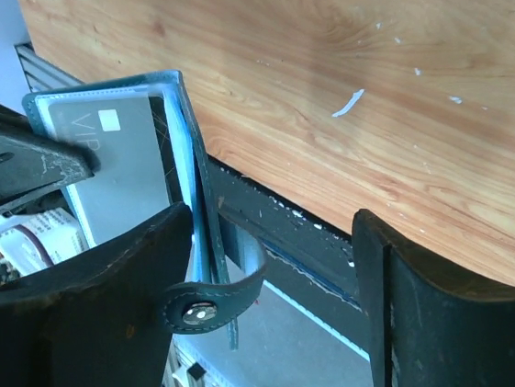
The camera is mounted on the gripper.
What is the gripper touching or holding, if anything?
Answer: It appears to be holding a blue wallet-like holder with a grey card.
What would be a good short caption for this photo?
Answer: A gripper works with a card and a blue wallet-like holder beside a wooden surface.
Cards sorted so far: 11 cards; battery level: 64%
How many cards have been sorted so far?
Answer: So far, 11 cards have been sorted.
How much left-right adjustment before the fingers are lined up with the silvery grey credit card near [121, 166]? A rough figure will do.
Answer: left by 77 millimetres
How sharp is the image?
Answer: Slightly soft and grainy
